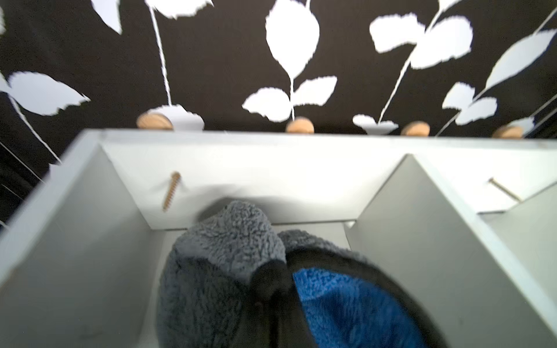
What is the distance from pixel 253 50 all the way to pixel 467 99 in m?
0.464

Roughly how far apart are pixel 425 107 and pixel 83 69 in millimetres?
607

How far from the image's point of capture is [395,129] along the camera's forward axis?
0.443m

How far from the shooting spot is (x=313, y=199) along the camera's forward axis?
0.518 feet

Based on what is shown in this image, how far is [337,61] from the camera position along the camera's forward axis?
317 millimetres

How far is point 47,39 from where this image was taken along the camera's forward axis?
245mm

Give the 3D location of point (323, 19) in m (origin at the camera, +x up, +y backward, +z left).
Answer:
(0.195, -0.272, -0.070)

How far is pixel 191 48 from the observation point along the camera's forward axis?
0.901 feet

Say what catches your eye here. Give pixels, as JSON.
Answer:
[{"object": "cloth", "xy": [222, 256]}]

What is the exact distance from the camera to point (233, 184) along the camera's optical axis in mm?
137

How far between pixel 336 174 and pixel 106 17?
0.322m

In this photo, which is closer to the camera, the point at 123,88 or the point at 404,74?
the point at 123,88

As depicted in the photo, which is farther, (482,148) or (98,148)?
(482,148)

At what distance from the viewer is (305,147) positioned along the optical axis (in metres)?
0.120

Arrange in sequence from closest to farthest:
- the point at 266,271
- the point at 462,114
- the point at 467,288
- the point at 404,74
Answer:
the point at 266,271 → the point at 467,288 → the point at 404,74 → the point at 462,114

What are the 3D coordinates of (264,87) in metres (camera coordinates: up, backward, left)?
(0.129, -0.331, 0.016)

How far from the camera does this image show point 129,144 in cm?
10.8

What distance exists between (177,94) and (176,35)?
0.267 feet
